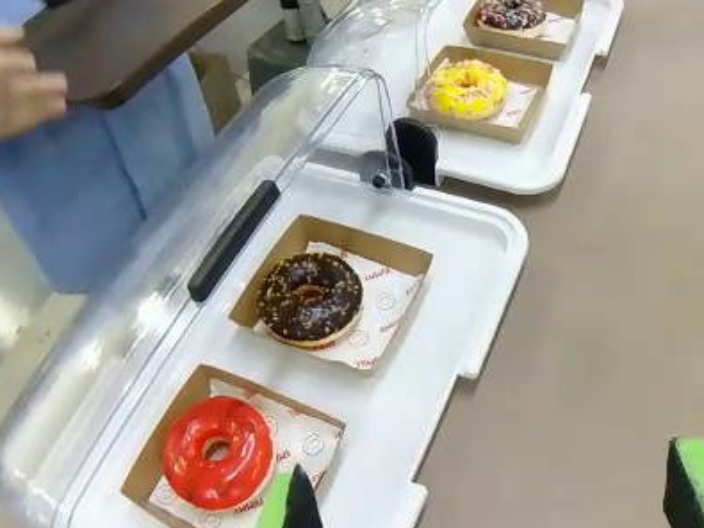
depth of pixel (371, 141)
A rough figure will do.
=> Around 61 cm.
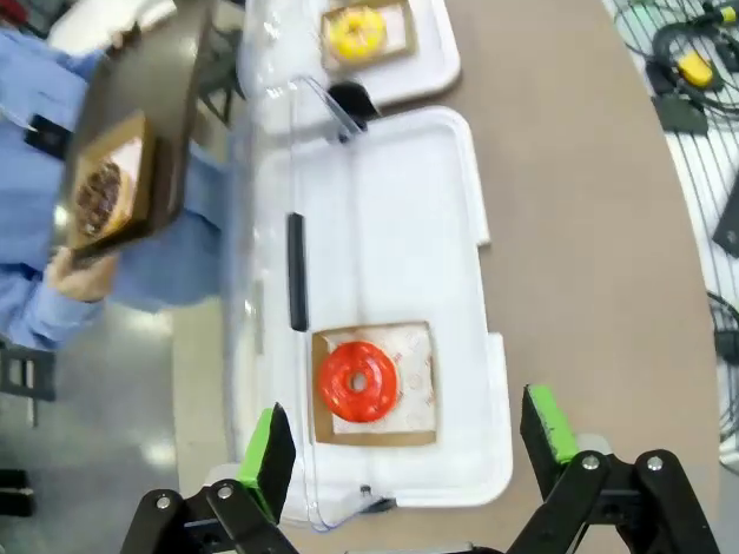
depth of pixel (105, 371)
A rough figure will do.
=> Around 190 cm.
